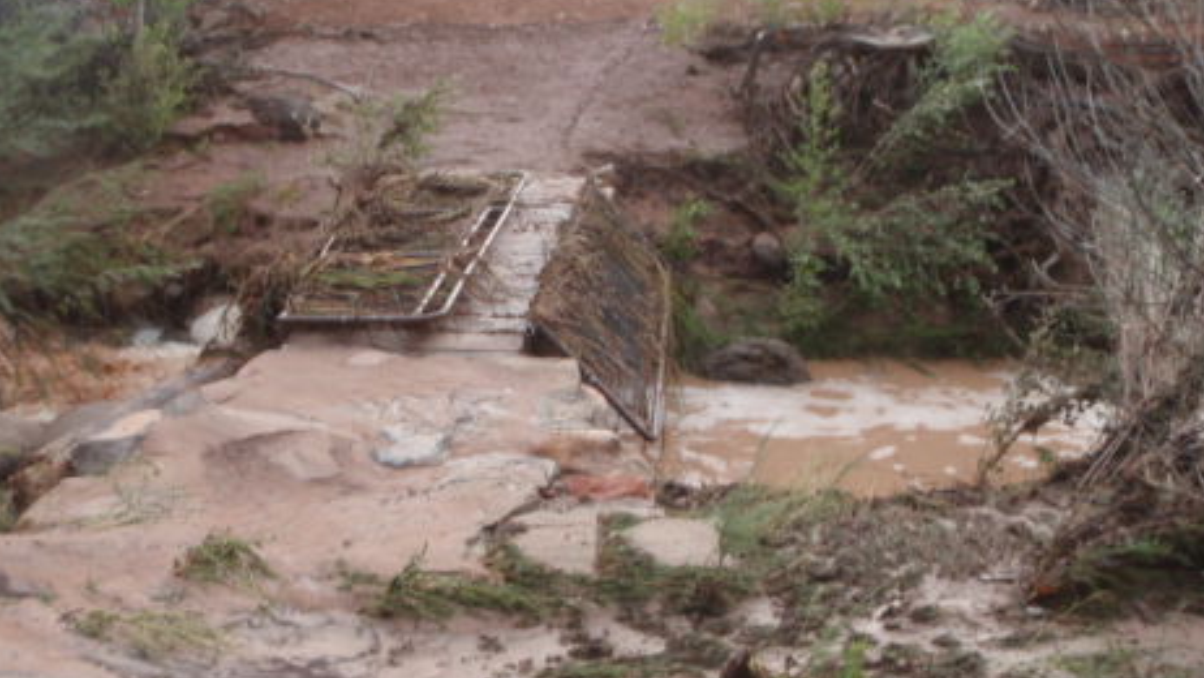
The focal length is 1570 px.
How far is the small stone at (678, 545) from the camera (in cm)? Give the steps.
Edge pixels: (623, 538), (720, 538)
True span ≈ 30.9 cm
Apparent span = 720 − 623 = 97 px
Depth = focal length × true span ÷ apparent span = 1570 × 30.9 ÷ 97 = 500.1 cm
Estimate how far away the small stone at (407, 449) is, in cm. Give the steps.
Edge pixels: (376, 445), (446, 453)
True span ≈ 27.7 cm
Apparent span = √((446 − 376)² + (453 − 445)²) = 70 px
Depth = focal length × true span ÷ apparent span = 1570 × 27.7 ÷ 70 = 621.3 cm
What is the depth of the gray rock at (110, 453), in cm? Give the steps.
Edge pixels: (68, 473), (143, 438)
True span ≈ 32.5 cm
Apparent span = √((143 − 68)² + (473 − 438)²) = 83 px
Depth = focal length × true span ÷ apparent span = 1570 × 32.5 ÷ 83 = 614.8 cm
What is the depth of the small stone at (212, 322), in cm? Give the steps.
Edge pixels: (189, 325), (243, 325)
True span ≈ 33.7 cm
Apparent span = 243 − 189 = 54 px
Depth = focal length × true span ÷ apparent span = 1570 × 33.7 ÷ 54 = 979.8 cm
